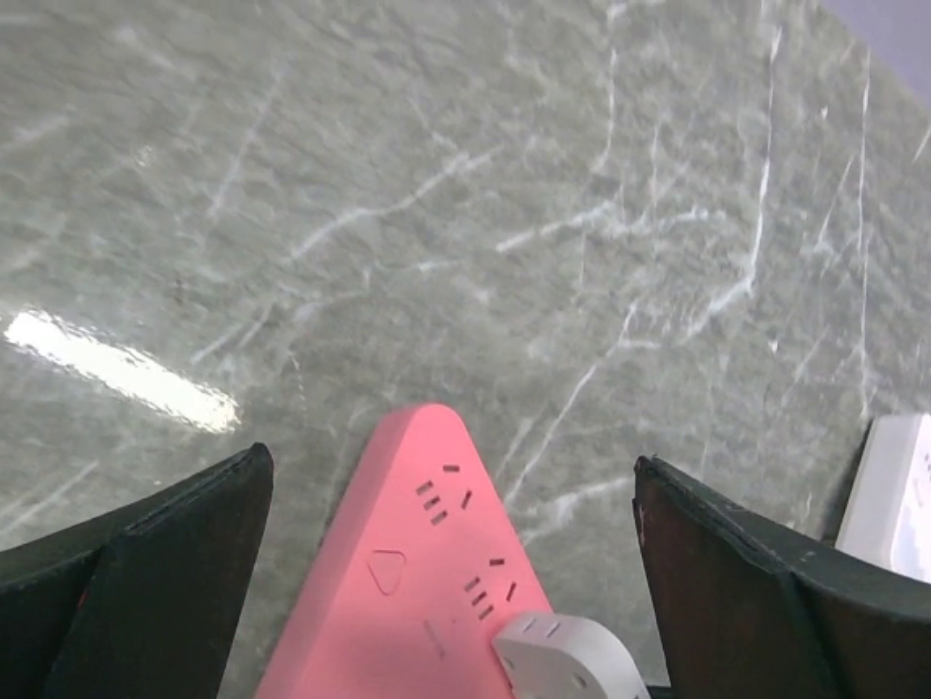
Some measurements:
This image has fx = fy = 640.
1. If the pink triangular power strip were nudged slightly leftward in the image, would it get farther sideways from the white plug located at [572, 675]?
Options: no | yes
yes
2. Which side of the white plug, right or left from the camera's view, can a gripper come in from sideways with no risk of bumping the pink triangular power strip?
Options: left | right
right
